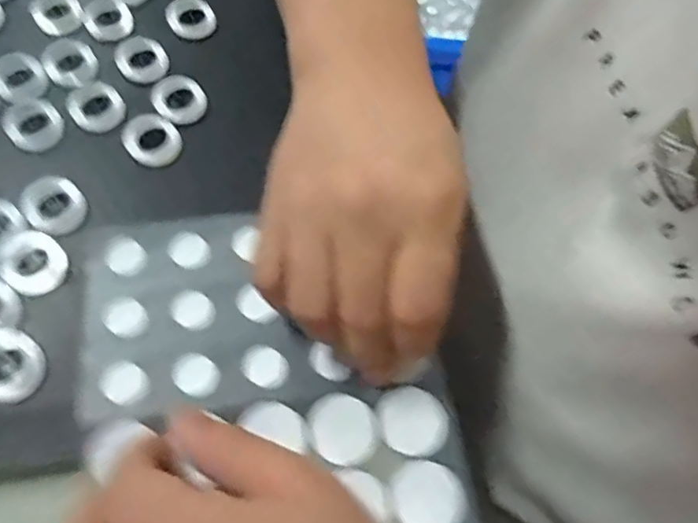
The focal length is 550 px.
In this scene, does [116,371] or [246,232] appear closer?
[116,371]

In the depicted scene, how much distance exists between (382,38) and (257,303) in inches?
5.32

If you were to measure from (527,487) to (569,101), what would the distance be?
20.2 centimetres

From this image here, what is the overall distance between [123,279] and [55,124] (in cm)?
9.9

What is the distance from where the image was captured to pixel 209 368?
0.813ft

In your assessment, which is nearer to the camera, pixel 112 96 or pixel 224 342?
pixel 224 342

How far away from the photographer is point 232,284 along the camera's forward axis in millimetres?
265

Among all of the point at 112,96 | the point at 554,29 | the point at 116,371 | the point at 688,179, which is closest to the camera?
the point at 688,179

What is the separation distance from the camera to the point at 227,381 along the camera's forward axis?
0.810ft

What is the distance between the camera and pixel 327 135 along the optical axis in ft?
0.734

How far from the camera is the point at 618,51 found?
24.2cm

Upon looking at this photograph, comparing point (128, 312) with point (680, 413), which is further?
point (128, 312)

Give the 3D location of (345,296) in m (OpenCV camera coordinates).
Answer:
(-0.003, 0.013, 0.214)

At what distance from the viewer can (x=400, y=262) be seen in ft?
0.681

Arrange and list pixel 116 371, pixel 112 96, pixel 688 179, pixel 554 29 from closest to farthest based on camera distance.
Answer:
pixel 688 179, pixel 116 371, pixel 554 29, pixel 112 96

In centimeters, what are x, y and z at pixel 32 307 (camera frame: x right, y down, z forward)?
(-14.9, 2.1, 24.8)

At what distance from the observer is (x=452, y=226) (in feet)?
0.676

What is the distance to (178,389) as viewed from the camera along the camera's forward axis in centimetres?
24.1

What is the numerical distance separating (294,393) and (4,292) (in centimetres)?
14.3

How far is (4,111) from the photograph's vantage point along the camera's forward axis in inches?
11.10

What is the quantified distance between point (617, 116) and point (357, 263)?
0.443 feet

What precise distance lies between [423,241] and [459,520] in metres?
0.122

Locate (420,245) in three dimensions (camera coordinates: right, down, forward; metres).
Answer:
(0.025, -0.006, 0.207)
